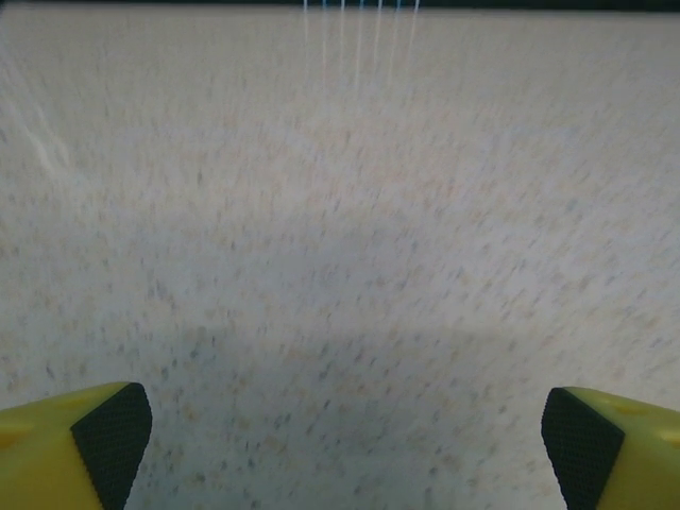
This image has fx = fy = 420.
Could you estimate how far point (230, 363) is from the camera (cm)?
16.7 centimetres
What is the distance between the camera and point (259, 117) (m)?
0.278 metres
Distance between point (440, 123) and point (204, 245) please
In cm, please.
17.4 centimetres
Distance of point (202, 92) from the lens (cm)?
29.8 centimetres
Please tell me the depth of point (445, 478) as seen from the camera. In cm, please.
14.2 centimetres
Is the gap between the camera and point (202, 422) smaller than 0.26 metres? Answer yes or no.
yes
